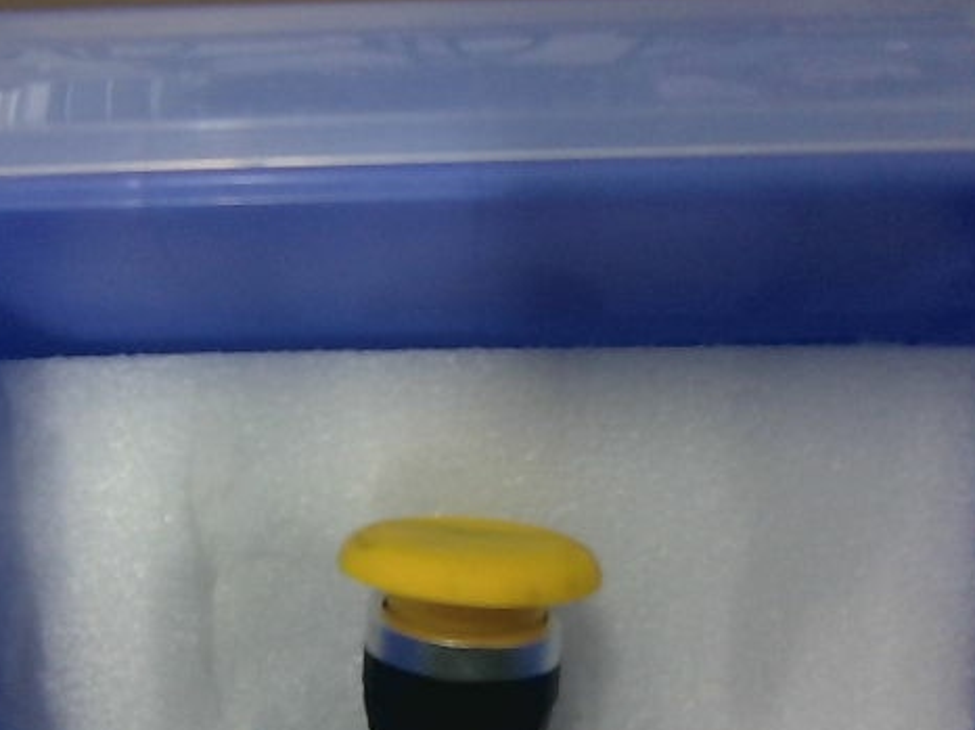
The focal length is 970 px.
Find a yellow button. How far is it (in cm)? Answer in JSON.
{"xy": [436, 559], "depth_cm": 13.3}
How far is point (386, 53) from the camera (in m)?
0.134
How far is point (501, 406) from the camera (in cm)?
16.1
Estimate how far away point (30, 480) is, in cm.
16.4
